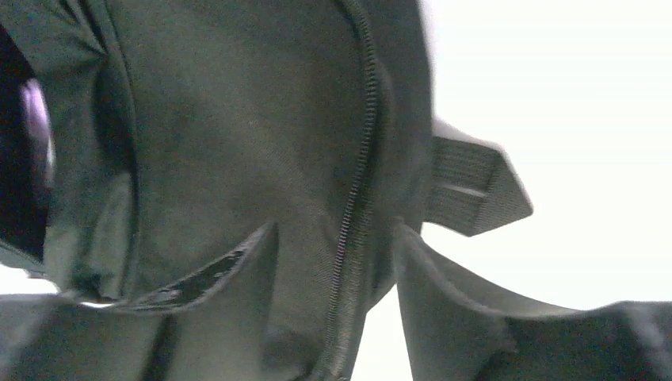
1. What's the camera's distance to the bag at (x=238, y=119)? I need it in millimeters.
202mm
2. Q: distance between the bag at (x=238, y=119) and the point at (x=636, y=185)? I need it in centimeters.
20.2cm
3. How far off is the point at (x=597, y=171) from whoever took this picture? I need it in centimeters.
15.7cm
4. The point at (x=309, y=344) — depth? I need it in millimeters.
217mm
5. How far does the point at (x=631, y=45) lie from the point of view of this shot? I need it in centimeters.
14.0cm
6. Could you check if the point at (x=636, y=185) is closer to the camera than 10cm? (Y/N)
N
